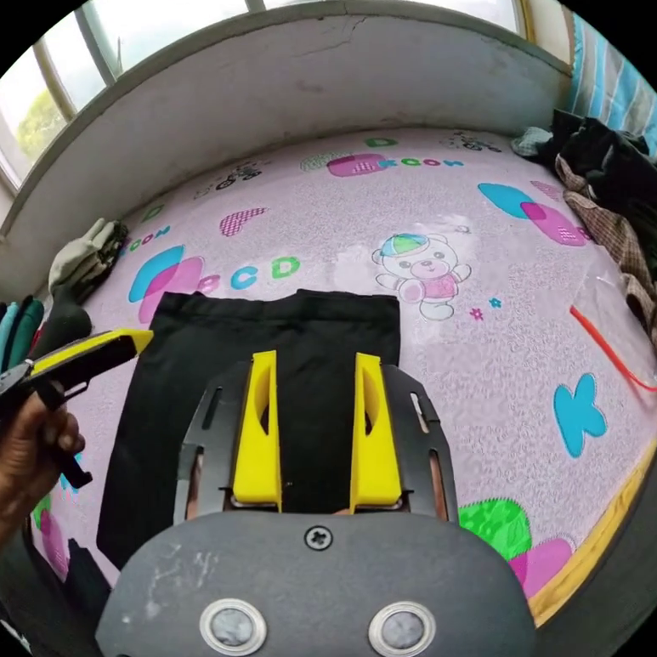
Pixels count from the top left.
> How far does pixel (134, 467) lie from the point of view of this shot?
205 mm
> Estimate the distance between the camera and pixel (303, 281).
325 mm
> Tell me the distance from the viewpoint to pixel (319, 492).
180 mm
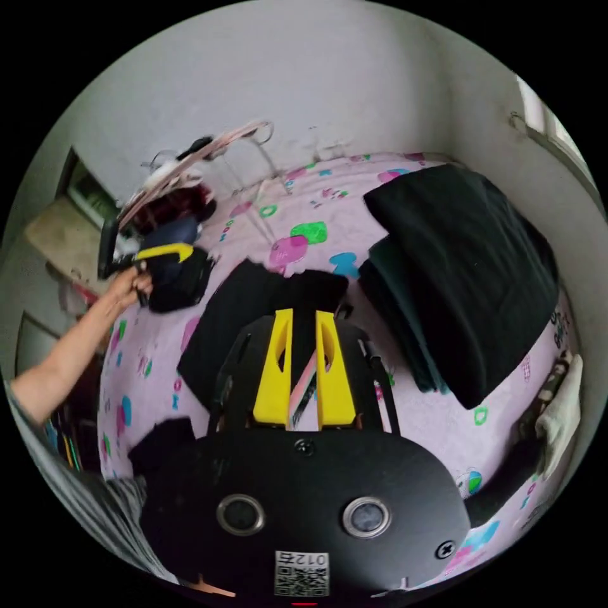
> How far does pixel (322, 223) lie from the point of view of this shot?
680 mm
> Estimate the distance between the camera and pixel (337, 196).
757 mm
> Tell me the distance from the viewpoint to pixel (280, 253).
654 mm
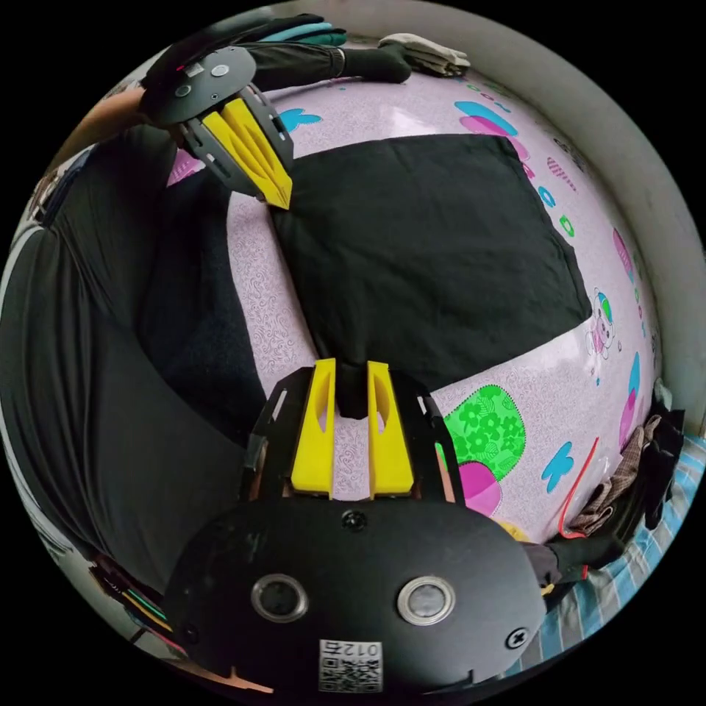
> How far does pixel (463, 222) lie from the point of view of this shot?
193 mm
> Estimate the distance between the camera and pixel (304, 318).
212 mm
> Tell me the distance from the viewpoint to pixel (319, 350).
207 mm
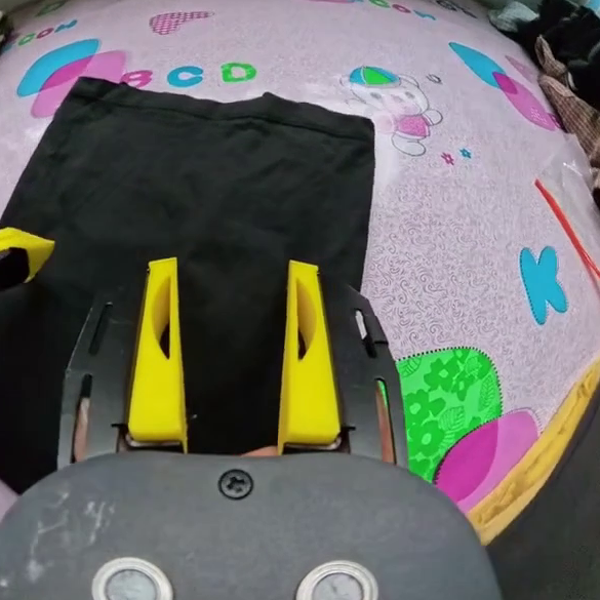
> How far does pixel (431, 315) lie from the point of view of this shot?
240 mm
> Estimate the distance between the camera and pixel (321, 56).
302 mm
> Tell me the distance from the viewpoint to pixel (152, 138).
215 mm
